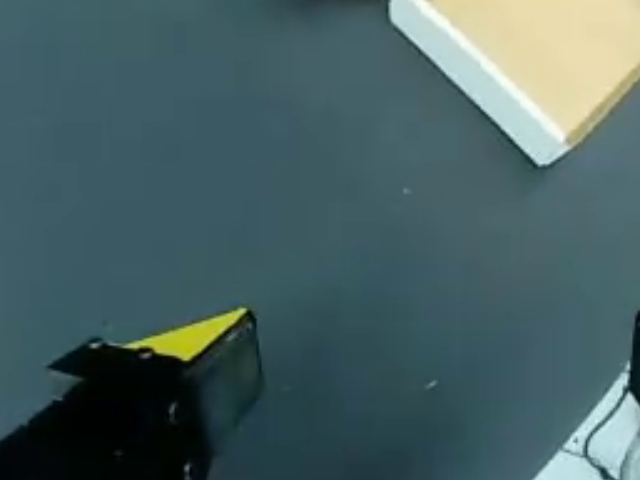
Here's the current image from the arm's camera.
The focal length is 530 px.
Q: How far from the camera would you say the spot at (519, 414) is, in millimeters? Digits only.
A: 275
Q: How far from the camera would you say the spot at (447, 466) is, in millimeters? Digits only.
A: 272
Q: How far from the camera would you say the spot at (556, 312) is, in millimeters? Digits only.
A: 284
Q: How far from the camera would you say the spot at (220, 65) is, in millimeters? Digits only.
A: 327
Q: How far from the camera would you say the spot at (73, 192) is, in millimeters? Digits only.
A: 315
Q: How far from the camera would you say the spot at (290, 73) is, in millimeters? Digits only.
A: 323
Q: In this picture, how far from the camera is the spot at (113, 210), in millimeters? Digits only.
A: 312
